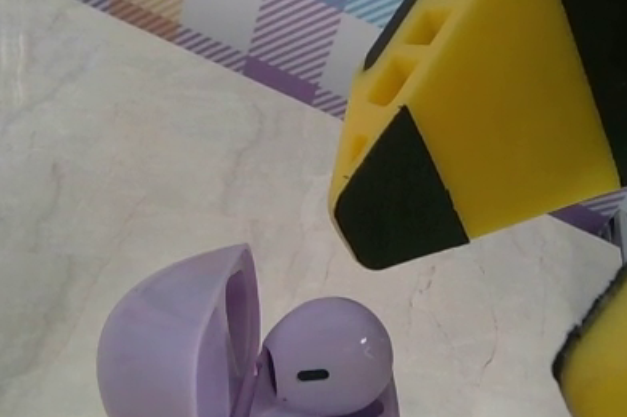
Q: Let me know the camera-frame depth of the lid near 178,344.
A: 6.9 centimeters
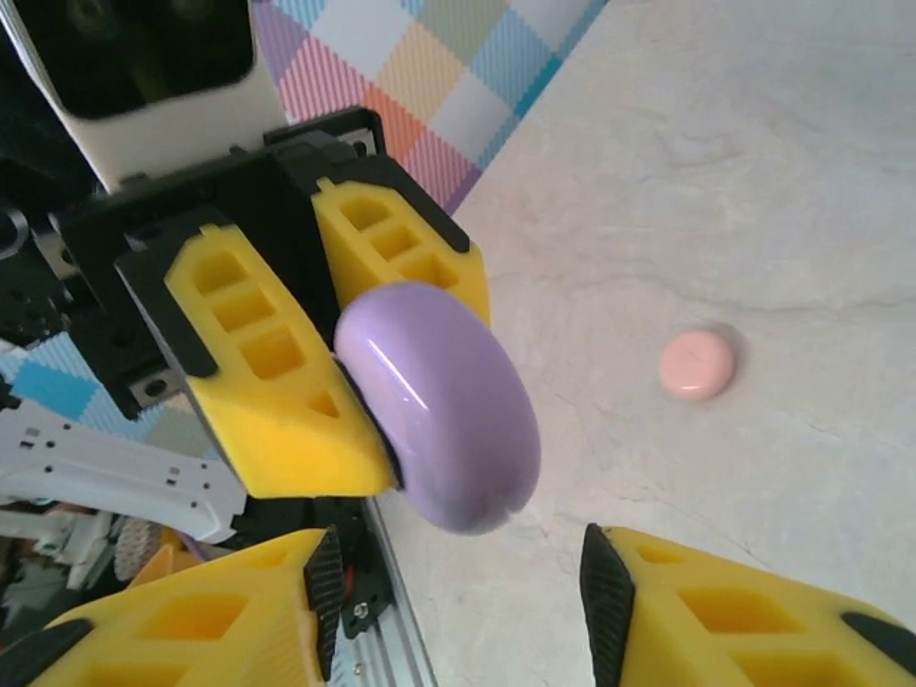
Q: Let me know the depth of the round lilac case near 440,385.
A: 9.1 centimeters
